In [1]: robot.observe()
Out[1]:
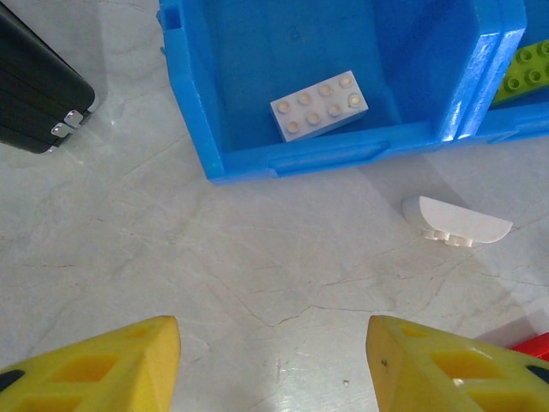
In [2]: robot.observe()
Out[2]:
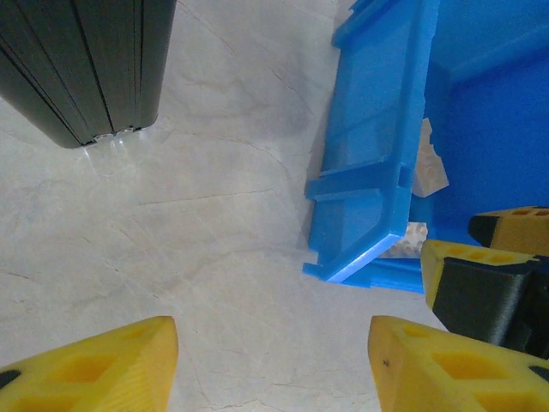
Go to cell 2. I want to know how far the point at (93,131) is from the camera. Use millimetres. Roughly 183mm.
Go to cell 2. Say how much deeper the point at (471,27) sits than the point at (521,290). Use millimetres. Roughly 135mm.
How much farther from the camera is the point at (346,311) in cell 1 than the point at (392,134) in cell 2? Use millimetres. 60mm.
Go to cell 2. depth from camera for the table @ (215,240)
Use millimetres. Roughly 253mm.
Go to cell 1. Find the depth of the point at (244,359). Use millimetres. Roughly 248mm.
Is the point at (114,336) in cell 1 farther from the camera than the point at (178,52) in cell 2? No.
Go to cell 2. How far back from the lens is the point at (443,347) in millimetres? Roughly 71mm.
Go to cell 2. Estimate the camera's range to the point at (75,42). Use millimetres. Roughly 96mm.
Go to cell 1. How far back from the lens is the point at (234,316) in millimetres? Roughly 251mm.
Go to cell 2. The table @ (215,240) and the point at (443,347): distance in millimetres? Roughly 198mm.
